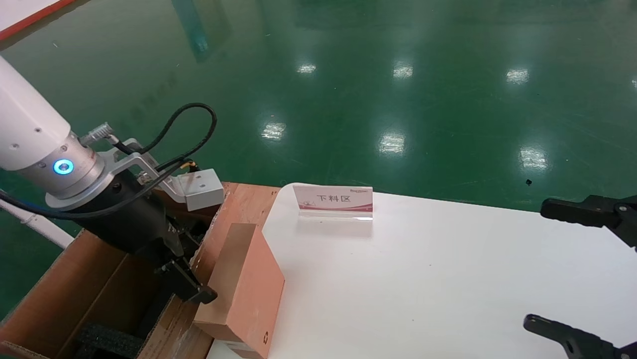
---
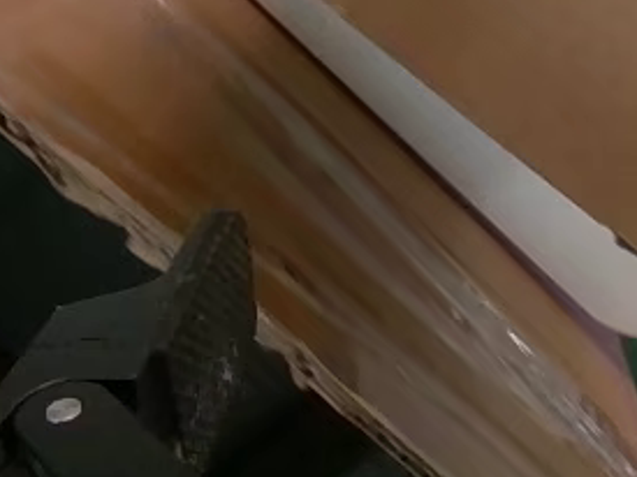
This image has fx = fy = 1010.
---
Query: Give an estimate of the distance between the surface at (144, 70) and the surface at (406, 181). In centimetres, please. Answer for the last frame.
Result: 14.4
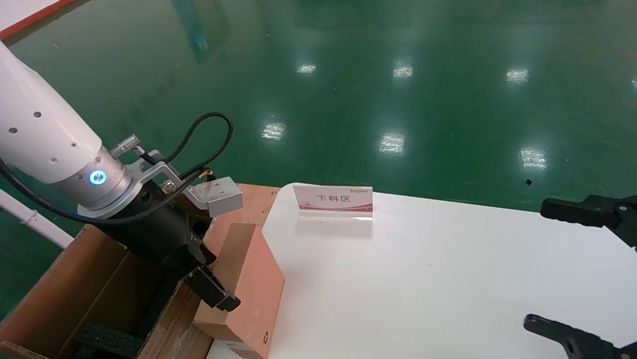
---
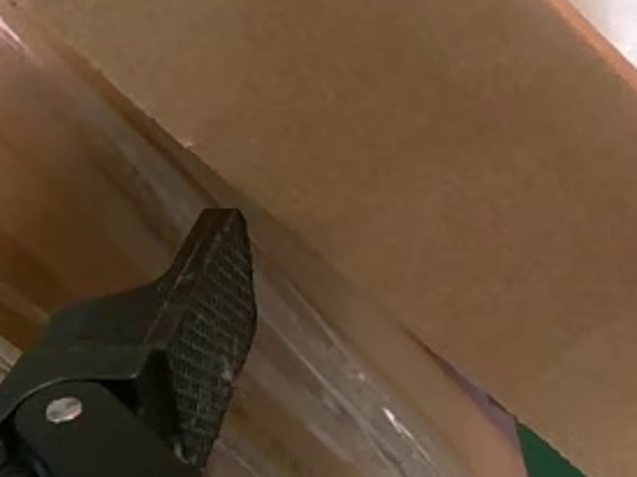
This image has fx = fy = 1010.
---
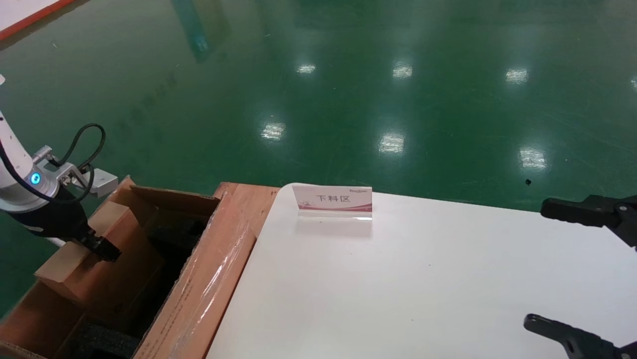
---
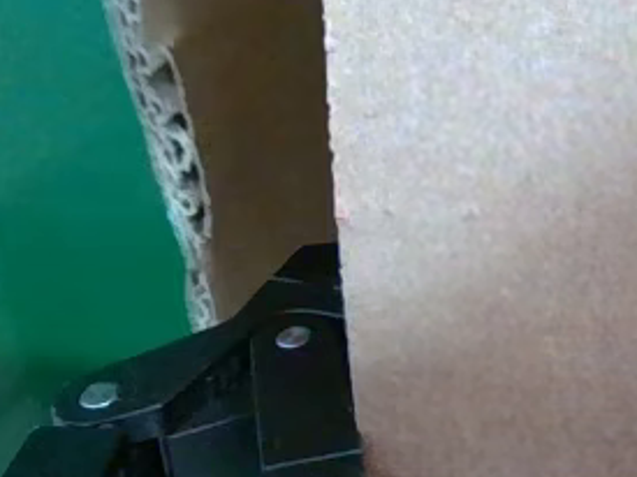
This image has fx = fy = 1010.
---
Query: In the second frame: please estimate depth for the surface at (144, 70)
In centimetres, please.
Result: 27.9
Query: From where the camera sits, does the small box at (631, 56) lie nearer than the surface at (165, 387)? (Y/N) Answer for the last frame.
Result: Y
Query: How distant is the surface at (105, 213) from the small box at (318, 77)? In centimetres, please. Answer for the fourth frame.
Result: 14.7
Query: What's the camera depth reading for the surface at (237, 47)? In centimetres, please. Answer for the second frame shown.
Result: 35.5
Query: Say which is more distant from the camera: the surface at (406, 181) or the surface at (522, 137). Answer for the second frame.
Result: surface at (406, 181)
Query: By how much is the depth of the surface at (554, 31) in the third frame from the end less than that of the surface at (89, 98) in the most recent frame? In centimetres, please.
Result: 110.5
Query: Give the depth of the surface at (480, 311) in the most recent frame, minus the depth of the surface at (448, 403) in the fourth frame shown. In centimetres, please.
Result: -29.7
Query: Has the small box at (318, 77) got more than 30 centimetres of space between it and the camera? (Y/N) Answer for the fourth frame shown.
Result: N
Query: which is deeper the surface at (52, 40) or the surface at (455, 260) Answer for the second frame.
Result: surface at (455, 260)
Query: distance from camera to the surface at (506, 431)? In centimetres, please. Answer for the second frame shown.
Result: 29.7
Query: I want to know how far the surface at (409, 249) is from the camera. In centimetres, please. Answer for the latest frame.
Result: 10.7
